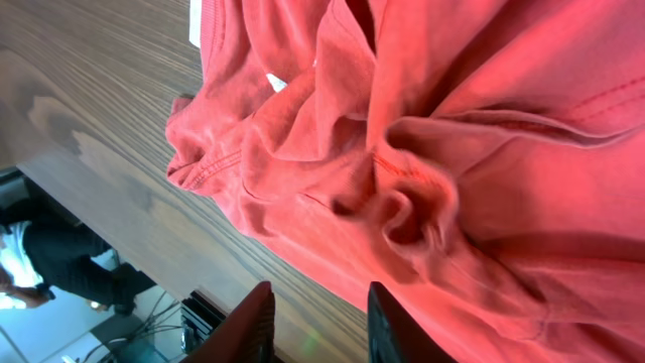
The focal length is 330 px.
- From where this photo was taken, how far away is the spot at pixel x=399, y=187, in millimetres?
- Approx. 157 millimetres
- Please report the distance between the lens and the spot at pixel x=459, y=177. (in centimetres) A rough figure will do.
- Approx. 16 centimetres
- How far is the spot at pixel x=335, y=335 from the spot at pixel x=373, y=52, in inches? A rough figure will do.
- Approx. 9 inches
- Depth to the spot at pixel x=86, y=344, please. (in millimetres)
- Approx. 2349 millimetres
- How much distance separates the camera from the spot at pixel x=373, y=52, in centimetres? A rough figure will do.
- Approx. 14 centimetres
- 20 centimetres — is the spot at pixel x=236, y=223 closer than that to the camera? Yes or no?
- No
